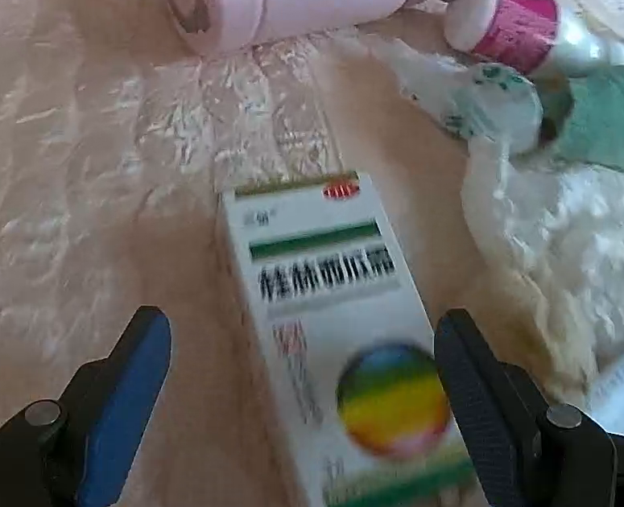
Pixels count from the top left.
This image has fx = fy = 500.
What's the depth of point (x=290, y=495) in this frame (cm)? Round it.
Roughly 14 centimetres from the viewpoint.
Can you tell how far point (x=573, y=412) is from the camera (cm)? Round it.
I'd say 8 centimetres.
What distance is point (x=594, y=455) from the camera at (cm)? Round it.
Somewhere near 7 centimetres.
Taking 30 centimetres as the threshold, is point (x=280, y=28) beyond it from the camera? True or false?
False.
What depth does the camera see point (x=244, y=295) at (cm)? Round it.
I'd say 14 centimetres.
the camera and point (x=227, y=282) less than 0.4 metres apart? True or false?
True.
